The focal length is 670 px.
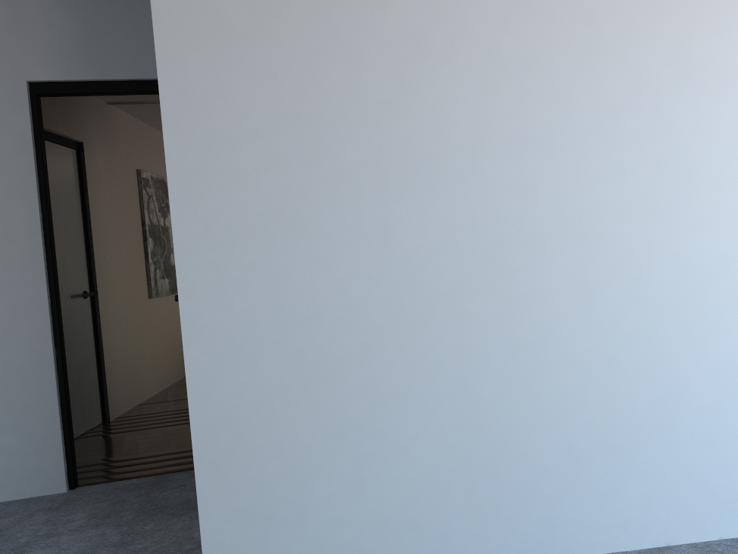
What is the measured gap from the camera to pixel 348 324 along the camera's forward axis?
2.20m

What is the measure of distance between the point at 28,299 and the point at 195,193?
1.83m

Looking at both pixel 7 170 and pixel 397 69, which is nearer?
pixel 397 69

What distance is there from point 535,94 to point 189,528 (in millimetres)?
2231

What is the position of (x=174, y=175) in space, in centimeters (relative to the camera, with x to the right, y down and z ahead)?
(-61, -32, 220)

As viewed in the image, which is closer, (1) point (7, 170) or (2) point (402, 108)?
(2) point (402, 108)

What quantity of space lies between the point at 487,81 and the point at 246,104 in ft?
2.58

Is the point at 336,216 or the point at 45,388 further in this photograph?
the point at 45,388

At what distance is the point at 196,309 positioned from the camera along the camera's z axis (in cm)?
221

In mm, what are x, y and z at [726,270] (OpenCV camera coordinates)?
(1217, -22, 2160)

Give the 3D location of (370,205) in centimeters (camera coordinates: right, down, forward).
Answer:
(1, -23, 218)

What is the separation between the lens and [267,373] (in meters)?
2.21

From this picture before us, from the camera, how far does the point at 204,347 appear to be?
7.27ft

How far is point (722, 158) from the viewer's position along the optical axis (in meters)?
2.15

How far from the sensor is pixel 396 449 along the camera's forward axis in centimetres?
221

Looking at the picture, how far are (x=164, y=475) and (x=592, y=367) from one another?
2.49m

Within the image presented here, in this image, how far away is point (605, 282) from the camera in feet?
7.13

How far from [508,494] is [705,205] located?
3.88 ft

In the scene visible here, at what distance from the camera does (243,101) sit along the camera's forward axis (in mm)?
2185

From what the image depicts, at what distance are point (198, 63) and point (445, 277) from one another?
3.42 ft

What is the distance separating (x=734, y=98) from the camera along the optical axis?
7.02 feet
